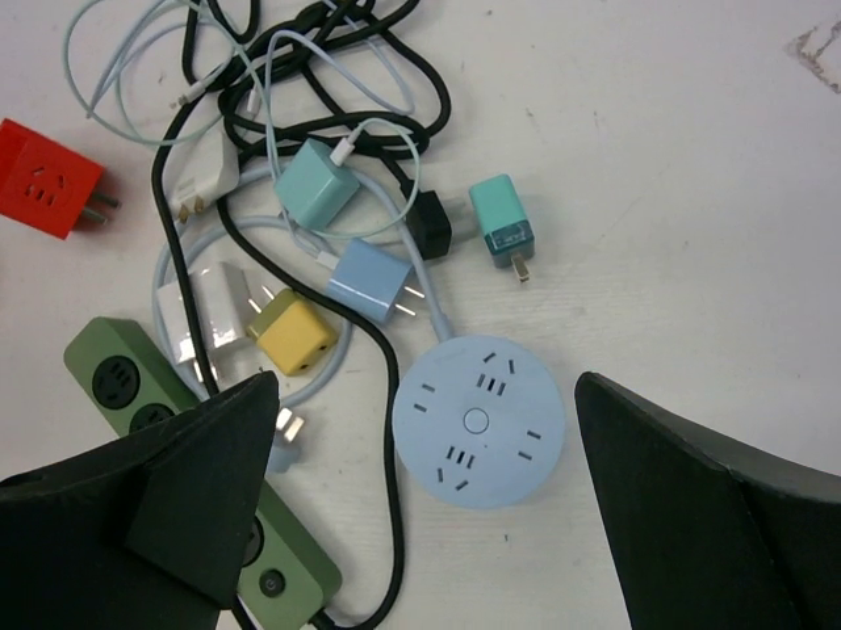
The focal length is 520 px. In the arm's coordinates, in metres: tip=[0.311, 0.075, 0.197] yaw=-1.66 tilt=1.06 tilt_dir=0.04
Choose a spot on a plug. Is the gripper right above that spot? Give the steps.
Plug: at (503, 222)
Spot straight below the gripper: (486, 398)
Gap right in the image: about 0.013 m
Gap up in the image: about 0.098 m
Image right, in the arm's axes = (cos(yaw), sin(yaw)) = (cos(-1.66), sin(-1.66)) = (-0.089, -0.996)
Image up, in the arm's axes = (-sin(yaw), cos(yaw)) = (0.996, -0.089)
Move = gap right * image right + gap up * image up = 0.013 * (-0.089, -0.996) + 0.098 * (0.996, -0.089) = (0.096, -0.022) m
Goal = tip + move = (0.311, 0.075) + (0.096, -0.022) = (0.407, 0.053) m
Length of the move = sqrt(0.096^2 + (-0.022)^2) = 0.098 m
Lined up (within 0.02 m)? 0.098 >= 0.02, so no
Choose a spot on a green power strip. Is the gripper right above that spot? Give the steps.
Green power strip: at (291, 578)
Spot straight below the gripper: (486, 398)
Gap right in the image: about -0.119 m
Gap up in the image: about -0.108 m
Image right, in the arm's axes = (cos(yaw), sin(yaw)) = (cos(-1.66), sin(-1.66)) = (-0.089, -0.996)
Image up, in the arm's axes = (-sin(yaw), cos(yaw)) = (0.996, -0.089)
Move = gap right * image right + gap up * image up = -0.119 * (-0.089, -0.996) + (-0.108) * (0.996, -0.089) = (-0.097, 0.128) m
Goal = tip + move = (0.311, 0.075) + (-0.097, 0.128) = (0.214, 0.203) m
Length of the move = sqrt((-0.097)^2 + 0.128^2) = 0.161 m
Lined up (within 0.02 m)? 0.161 >= 0.02, so no
